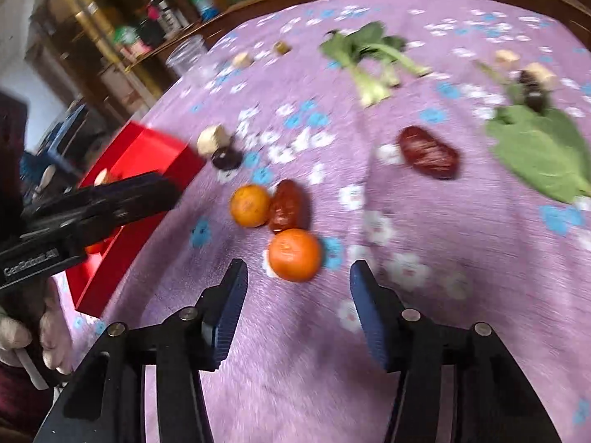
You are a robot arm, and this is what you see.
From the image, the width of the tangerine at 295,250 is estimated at 3 centimeters.
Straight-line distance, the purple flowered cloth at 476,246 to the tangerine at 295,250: 12 centimeters.
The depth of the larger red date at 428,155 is 15 centimeters.
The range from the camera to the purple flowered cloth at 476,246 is 13 centimeters.
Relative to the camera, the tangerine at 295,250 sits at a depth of 15 centimeters.
